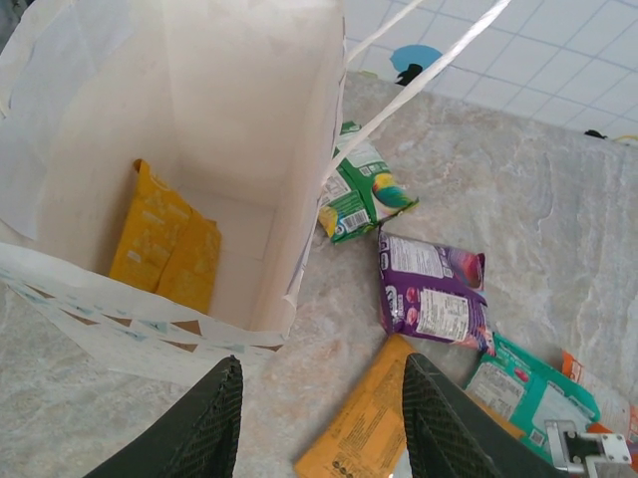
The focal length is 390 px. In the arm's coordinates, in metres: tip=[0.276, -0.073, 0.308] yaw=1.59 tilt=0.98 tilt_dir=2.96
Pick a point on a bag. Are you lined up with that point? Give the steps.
Bag: at (249, 119)
Spot straight below the gripper: (229, 420)
Offset right in the picture: about -0.016 m (measured parallel to the ground, though from here the point appears right of the landing spot)
Offset up in the picture: about 0.225 m
Picture right, in the arm's axes = (cos(yaw), sin(yaw)) = (cos(1.59), sin(1.59)) = (-0.019, 1.000)
Picture up, in the arm's axes = (-sin(yaw), cos(yaw)) = (-1.000, -0.019)
Move = offset right * picture right + offset up * picture up = -0.016 * (-0.019, 1.000) + 0.225 * (-1.000, -0.019) = (-0.225, -0.020) m
Goal = tip + move = (0.276, -0.073) + (-0.225, -0.020) = (0.051, -0.093) m
Length of the move = sqrt((-0.225)^2 + (-0.020)^2) = 0.226 m
Lined up (within 0.02 m)? 0.226 >= 0.02, so no
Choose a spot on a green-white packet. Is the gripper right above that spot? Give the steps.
Green-white packet: at (360, 194)
Spot straight below the gripper: (229, 420)
Offset right in the picture: about 0.126 m
Offset up in the picture: about 0.243 m
Picture right, in the arm's axes = (cos(yaw), sin(yaw)) = (cos(1.59), sin(1.59)) = (-0.019, 1.000)
Picture up, in the arm's axes = (-sin(yaw), cos(yaw)) = (-1.000, -0.019)
Move = offset right * picture right + offset up * picture up = 0.126 * (-0.019, 1.000) + 0.243 * (-1.000, -0.019) = (-0.245, 0.121) m
Goal = tip + move = (0.276, -0.073) + (-0.245, 0.121) = (0.031, 0.048) m
Length of the move = sqrt((-0.245)^2 + 0.121^2) = 0.273 m
Lined up (within 0.02 m)? 0.273 >= 0.02, so no
